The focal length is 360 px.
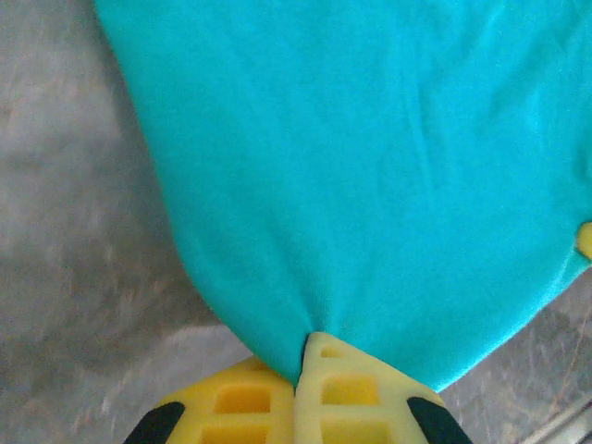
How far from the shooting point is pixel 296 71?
0.120 meters

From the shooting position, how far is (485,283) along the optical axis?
0.168 metres

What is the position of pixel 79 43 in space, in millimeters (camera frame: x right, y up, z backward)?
(-56, 47, -95)

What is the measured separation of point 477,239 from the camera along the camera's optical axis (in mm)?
171

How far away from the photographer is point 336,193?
13.2cm

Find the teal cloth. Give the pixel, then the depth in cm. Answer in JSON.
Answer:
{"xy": [370, 177], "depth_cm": 14.0}

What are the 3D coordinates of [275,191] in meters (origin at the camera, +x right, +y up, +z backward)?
(-0.005, 0.010, -0.113)

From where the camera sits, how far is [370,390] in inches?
2.74

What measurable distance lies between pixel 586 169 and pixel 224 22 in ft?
0.701

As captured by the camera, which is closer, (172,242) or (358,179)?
(172,242)

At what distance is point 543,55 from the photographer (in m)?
0.191

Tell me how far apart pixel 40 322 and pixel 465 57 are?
18.9 cm

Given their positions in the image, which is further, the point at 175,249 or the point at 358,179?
the point at 358,179

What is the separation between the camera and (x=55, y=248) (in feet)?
0.319

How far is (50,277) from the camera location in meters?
0.098

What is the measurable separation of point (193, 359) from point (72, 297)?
42 millimetres

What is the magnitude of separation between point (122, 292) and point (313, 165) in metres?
0.073

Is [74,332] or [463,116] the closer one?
[74,332]
